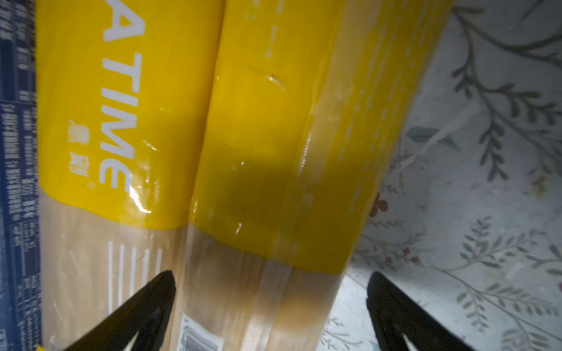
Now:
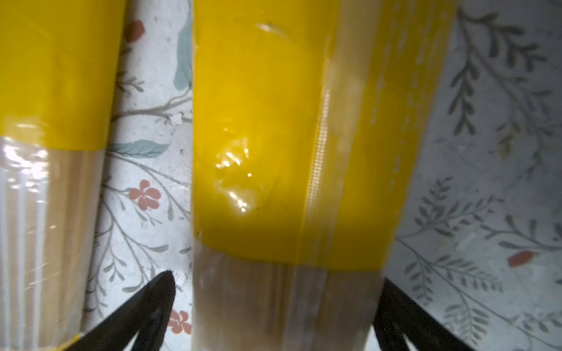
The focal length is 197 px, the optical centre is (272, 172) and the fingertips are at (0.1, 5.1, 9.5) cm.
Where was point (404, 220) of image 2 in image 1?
[449, 255]
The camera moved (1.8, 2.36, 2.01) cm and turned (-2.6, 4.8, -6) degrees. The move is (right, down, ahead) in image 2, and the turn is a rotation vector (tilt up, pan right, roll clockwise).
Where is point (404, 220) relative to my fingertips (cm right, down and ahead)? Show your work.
In image 1: (449, 255)
Lens distortion: small
With the camera's turn undone = (449, 255) rotated by (2.6, -4.8, 6) degrees = (410, 255)
Shift in y = 255 - 220 = 35 px
Pixels from centre = 255 - 172 = 83 px
Depth = (focal length * move down - pixels from centre * move ahead) / shift = (197 * 2.36 - 83 * 2.01) / 35 = (464.92 - 166.83) / 35 = 298.09 / 35 = 8.5 cm
Right of the camera: about 5.7 cm
Down from the camera: about 1.9 cm
Offset = (right, down, depth) - fingertips = (5.7, 1.9, 8.5) - (0.1, 5.1, 9.5) = (5.6, -3.2, -1.0) cm
If I closed now, would that point be between the fingertips? no
